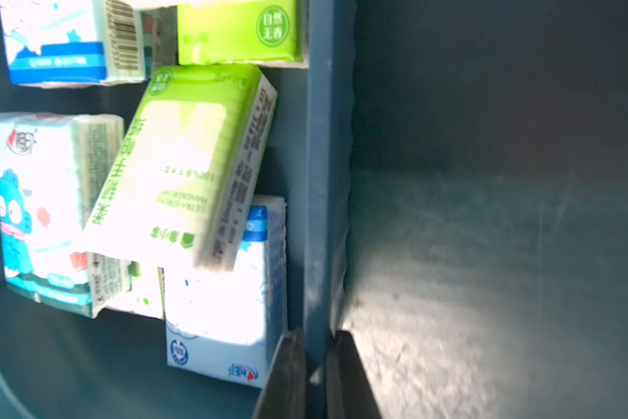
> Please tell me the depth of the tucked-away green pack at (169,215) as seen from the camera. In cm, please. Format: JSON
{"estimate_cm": 10.4}
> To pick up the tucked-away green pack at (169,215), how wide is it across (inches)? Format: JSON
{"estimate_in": 1.9}
